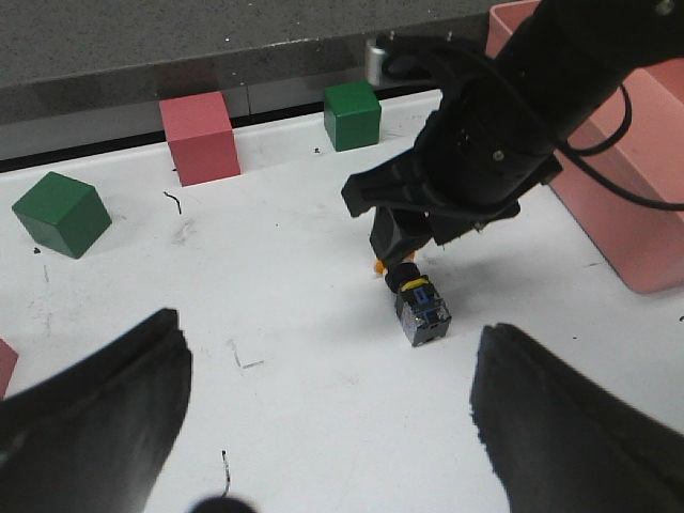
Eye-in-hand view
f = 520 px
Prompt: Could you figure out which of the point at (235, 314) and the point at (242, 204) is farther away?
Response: the point at (242, 204)

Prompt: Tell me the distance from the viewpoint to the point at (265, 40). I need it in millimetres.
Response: approx. 508 millimetres

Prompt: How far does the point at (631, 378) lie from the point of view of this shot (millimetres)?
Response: approx. 400 millimetres

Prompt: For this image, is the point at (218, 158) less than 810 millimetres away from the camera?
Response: yes

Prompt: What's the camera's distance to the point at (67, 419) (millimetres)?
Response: approx. 70 millimetres

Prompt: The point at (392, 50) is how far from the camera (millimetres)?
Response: approx. 291 millimetres

